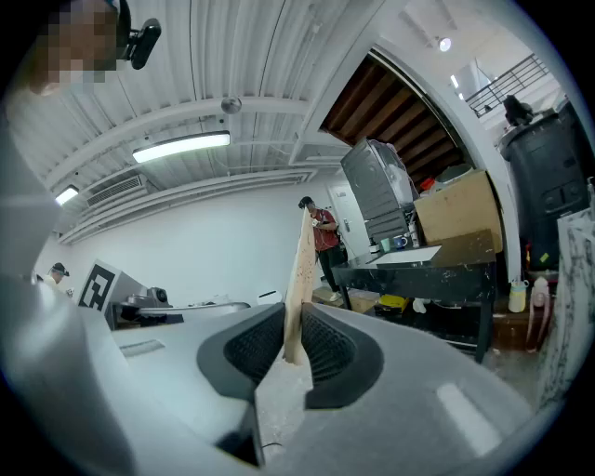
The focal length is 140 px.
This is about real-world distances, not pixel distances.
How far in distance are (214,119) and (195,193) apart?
1.343 m

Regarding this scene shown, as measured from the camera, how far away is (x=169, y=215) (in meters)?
2.091

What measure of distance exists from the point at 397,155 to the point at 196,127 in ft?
8.225

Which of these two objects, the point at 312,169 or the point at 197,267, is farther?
the point at 312,169

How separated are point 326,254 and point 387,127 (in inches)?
82.39

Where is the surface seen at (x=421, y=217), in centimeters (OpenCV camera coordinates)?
(87.0, -12.4, 77.9)

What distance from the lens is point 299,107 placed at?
137.3 centimetres

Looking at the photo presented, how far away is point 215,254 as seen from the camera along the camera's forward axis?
7.396 ft

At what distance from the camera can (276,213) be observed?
2767mm

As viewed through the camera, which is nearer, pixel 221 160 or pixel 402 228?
pixel 402 228

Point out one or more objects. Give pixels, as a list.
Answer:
- carton (457, 212)

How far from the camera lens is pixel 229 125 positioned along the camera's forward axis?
1328mm

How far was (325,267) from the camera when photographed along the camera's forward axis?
6.364 feet

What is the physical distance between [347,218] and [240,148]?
2704 millimetres

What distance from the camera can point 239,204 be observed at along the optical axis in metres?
2.565

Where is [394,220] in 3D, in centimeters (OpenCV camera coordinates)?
(97.3, -13.9, 121.8)

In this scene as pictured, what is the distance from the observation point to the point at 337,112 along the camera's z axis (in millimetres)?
1559

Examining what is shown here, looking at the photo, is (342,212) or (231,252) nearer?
(231,252)
